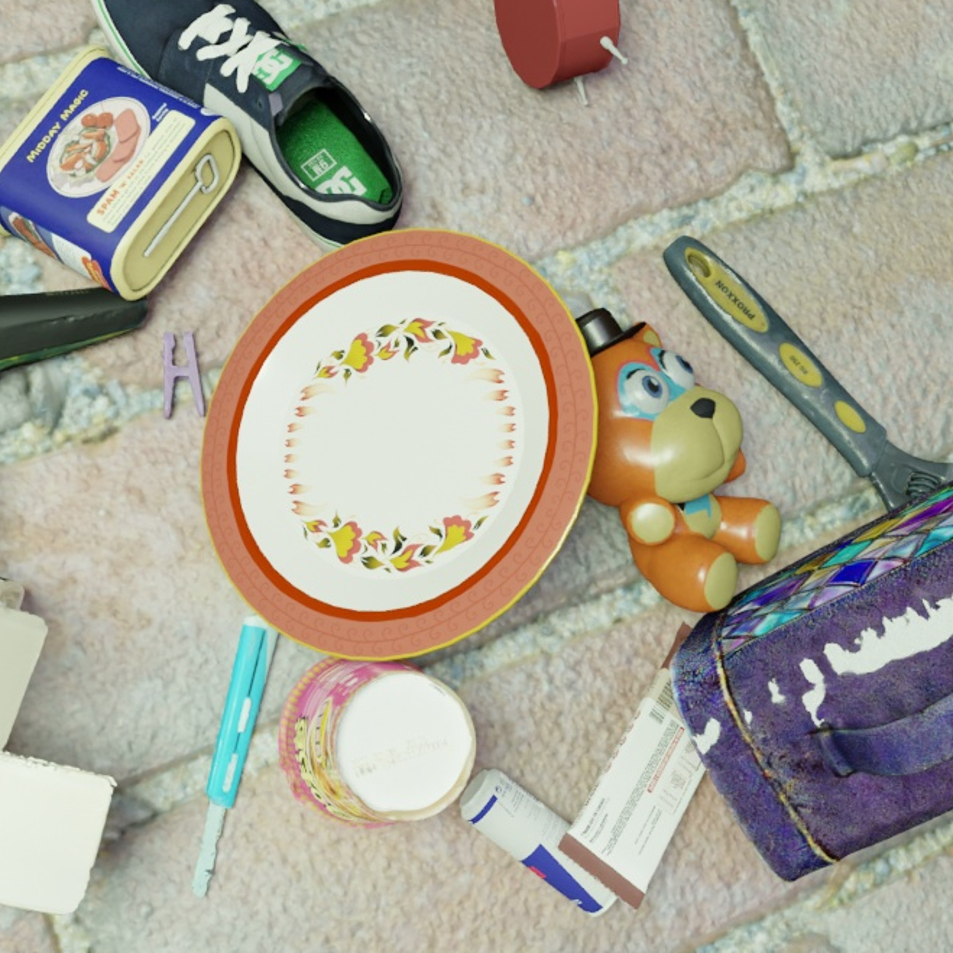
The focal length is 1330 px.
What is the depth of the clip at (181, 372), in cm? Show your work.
Edge pixels: (170, 332), (171, 418)
Real size parallel to the image plane ≈ 4.8 cm
Size in pixels = sqrt((171 - 170)^2 + (418 - 332)^2) = 86 px
Distance = focal length * real size / size in pixels = 1330 * 4.8 / 86 = 74.2 cm
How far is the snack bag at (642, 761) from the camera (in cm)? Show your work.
Edge pixels: (690, 626), (564, 852)
Real size parallel to the image plane ≈ 14.5 cm
Size in pixels = sqrt((690 - 564)^2 + (852 - 626)^2) = 259 px
Distance = focal length * real size / size in pixels = 1330 * 14.5 / 259 = 74.5 cm
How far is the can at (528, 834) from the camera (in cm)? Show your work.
Edge pixels: (468, 784), (616, 898)
Real size parallel to the image plane ≈ 10.2 cm
Size in pixels = sqrt((616 - 468)^2 + (898 - 784)^2) = 187 px
Distance = focal length * real size / size in pixels = 1330 * 10.2 / 187 = 72.5 cm
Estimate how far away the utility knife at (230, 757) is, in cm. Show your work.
Edge pixels: (262, 619), (196, 896)
Real size parallel to the image plane ≈ 15.1 cm
Size in pixels = sqrt((262 - 196)^2 + (896 - 619)^2) = 285 px
Distance = focal length * real size / size in pixels = 1330 * 15.1 / 285 = 70.5 cm
